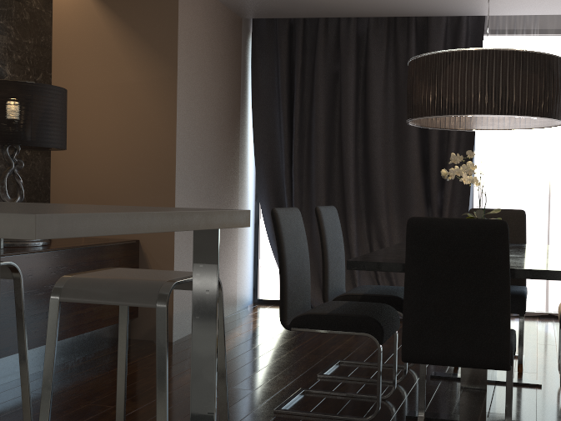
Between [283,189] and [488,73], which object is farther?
[283,189]

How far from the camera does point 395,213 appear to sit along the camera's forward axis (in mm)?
6312

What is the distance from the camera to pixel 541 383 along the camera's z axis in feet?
12.9

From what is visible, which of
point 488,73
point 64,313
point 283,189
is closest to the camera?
point 488,73

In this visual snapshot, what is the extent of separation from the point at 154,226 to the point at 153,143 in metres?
3.73

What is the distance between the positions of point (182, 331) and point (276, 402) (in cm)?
174

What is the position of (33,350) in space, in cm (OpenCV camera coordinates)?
(-136, 78, 422)

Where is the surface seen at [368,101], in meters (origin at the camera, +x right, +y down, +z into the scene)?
(0.76, -0.94, 6.27)

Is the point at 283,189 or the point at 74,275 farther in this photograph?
the point at 283,189

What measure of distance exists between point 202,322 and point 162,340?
188mm

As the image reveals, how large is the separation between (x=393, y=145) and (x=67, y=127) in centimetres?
264

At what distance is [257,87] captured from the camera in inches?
259

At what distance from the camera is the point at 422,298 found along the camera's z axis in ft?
8.89

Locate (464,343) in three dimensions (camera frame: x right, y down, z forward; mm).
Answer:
(681, 492, 2661)

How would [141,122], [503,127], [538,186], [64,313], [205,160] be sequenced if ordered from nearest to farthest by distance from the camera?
[503,127], [64,313], [141,122], [205,160], [538,186]

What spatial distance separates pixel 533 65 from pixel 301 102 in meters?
3.33

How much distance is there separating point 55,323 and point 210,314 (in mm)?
502

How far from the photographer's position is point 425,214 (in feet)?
20.5

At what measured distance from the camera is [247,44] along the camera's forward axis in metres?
6.48

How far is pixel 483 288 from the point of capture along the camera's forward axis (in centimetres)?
262

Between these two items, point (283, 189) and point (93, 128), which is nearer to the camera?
point (93, 128)

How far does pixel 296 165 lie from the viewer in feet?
21.0

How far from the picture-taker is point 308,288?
3749 millimetres
